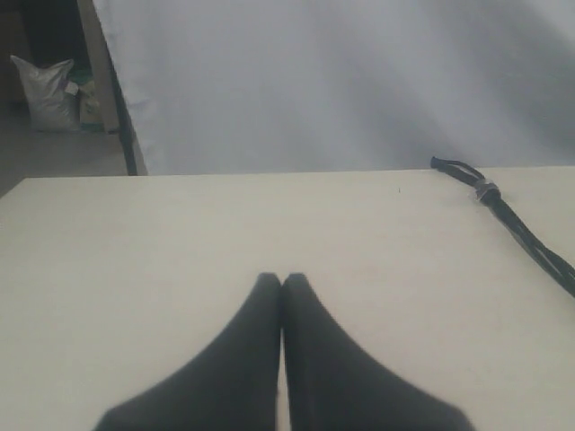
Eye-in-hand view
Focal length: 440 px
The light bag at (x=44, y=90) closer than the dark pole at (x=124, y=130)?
nope
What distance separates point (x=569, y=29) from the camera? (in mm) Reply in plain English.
The camera is separated from point (x=569, y=29) by 895 mm.
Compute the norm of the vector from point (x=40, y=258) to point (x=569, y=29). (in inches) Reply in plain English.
Between point (x=40, y=258) and point (x=569, y=29), the distance is 40.0 in.
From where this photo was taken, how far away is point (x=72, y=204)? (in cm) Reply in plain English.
Seen from the camera, point (x=72, y=204) lies at a depth of 64.1 cm.
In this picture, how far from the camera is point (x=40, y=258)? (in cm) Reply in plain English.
From the lens, point (x=40, y=258) is about 51.8 cm away.
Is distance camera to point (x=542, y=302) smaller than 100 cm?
yep
